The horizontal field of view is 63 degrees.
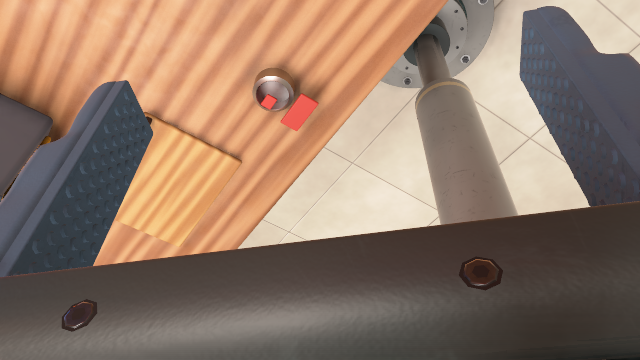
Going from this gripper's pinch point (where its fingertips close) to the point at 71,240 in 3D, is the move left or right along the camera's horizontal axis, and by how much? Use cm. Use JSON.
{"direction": "left", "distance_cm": 5.6}

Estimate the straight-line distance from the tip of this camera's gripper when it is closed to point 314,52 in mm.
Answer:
501

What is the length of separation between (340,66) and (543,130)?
117.8cm

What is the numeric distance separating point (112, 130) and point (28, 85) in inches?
24.94

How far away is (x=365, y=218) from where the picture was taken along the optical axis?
1.878 metres

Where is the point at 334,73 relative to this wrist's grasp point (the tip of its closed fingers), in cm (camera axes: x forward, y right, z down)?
(50.3, 1.8, -10.5)

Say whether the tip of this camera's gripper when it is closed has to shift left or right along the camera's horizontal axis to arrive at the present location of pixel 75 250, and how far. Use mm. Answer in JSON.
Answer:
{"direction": "left", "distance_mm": 55}

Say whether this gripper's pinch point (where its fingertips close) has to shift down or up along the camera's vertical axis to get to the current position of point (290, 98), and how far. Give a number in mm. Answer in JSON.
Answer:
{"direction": "up", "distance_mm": 73}

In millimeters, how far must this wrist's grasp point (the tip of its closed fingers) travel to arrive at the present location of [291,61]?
508

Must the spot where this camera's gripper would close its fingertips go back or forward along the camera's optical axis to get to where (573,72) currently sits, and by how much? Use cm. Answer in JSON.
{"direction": "back", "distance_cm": 4.0}

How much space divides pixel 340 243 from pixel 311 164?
1655 mm

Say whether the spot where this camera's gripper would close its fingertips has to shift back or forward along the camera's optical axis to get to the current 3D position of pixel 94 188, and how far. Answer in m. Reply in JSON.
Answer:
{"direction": "back", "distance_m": 0.023}

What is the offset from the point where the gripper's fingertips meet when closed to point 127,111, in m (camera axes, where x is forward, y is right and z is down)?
(-0.003, -0.055, 0.010)

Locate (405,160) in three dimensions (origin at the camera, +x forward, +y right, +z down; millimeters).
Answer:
(1702, 281, -64)

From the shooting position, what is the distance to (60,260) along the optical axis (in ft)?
0.364

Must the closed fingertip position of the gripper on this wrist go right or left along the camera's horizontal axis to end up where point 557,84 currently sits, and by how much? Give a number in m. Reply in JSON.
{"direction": "right", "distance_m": 0.052}

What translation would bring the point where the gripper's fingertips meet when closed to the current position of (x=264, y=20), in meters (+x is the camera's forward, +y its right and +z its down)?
(0.459, -0.066, -0.158)

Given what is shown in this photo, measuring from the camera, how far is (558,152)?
166.8 centimetres

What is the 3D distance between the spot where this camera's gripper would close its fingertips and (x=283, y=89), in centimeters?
52.5

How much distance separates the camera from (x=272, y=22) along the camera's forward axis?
61.1 cm
